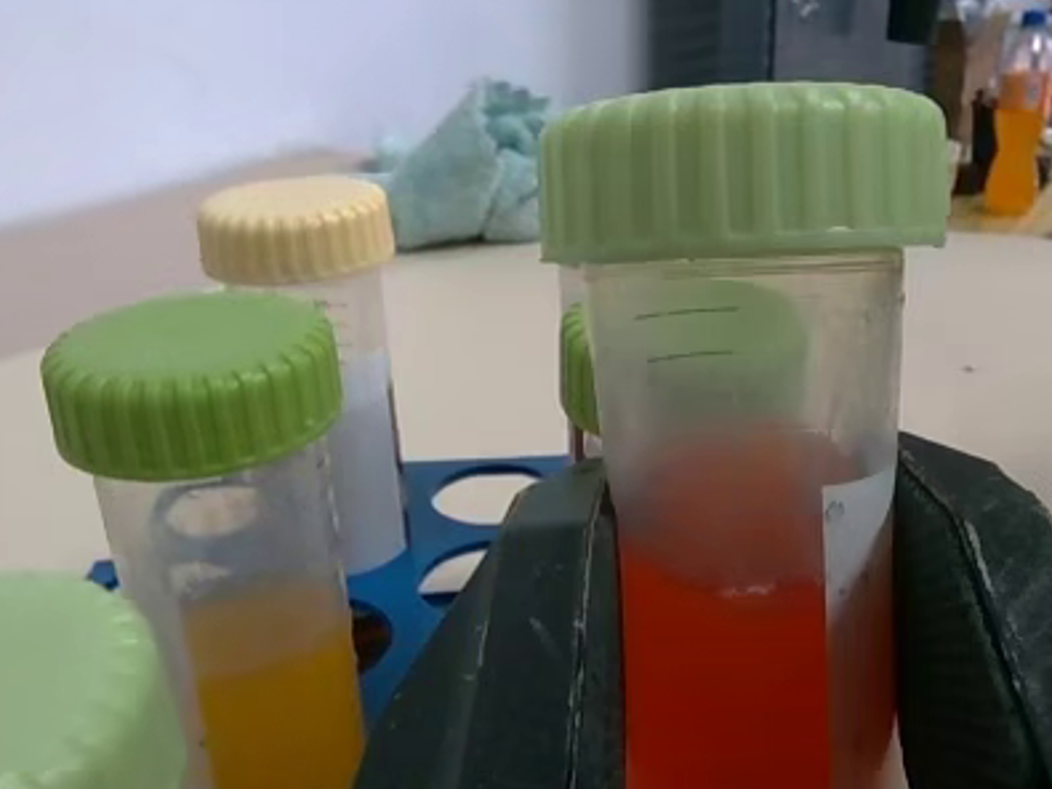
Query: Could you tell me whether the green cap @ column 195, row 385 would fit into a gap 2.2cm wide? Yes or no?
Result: No
